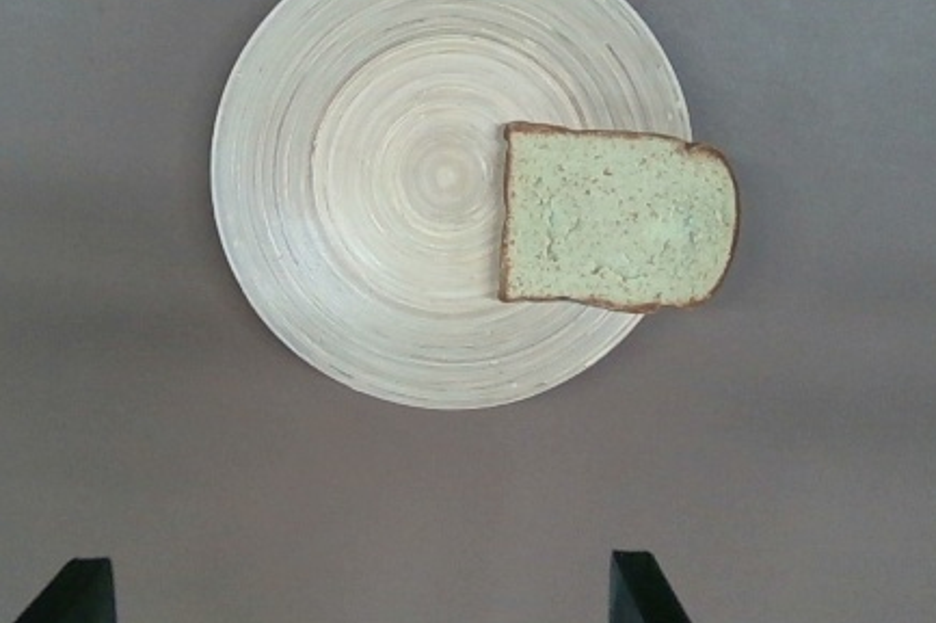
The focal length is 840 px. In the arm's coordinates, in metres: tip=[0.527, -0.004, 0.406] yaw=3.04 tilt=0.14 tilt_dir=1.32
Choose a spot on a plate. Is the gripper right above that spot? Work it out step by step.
Plate: at (381, 81)
Where the gripper would land: (416, 212)
Gap right in the picture ≈ -0.020 m
Gap up in the picture ≈ 0.086 m
Picture right, in the arm's axes = (cos(yaw), sin(yaw)) = (cos(3.04), sin(3.04)) = (-0.995, 0.101)
Picture up, in the arm's axes = (-sin(yaw), cos(yaw)) = (-0.101, -0.995)
Move = gap right · picture right + gap up · picture up = -0.020 · (-0.995, 0.101) + 0.086 · (-0.101, -0.995) = (0.011, -0.088) m
New position = tip + move = (0.527, -0.004) + (0.011, -0.088) = (0.538, -0.092) m
Distance to move = √(0.011² + (-0.088)²) = 0.089 m
Lined up (within 0.02 m)? 0.089 ≥ 0.02, so no
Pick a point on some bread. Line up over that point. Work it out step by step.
Bread: at (621, 221)
Where the gripper would land: (416, 212)
Gap right in the picture ≈ 0.129 m
Gap up in the picture ≈ 0.000 m
Picture right, in the arm's axes = (cos(yaw), sin(yaw)) = (cos(3.04), sin(3.04)) = (-0.995, 0.101)
Picture up, in the arm's axes = (-sin(yaw), cos(yaw)) = (-0.101, -0.995)
Move = gap right · picture right + gap up · picture up = 0.129 · (-0.995, 0.101) + 0.000 · (-0.101, -0.995) = (-0.128, 0.013) m
New position = tip + move = (0.527, -0.004) + (-0.128, 0.013) = (0.399, 0.009) m
Distance to move = √((-0.128)² + 0.013²) = 0.129 m
Lined up to begin with (within 0.02 m)? 0.129 ≥ 0.02, so no
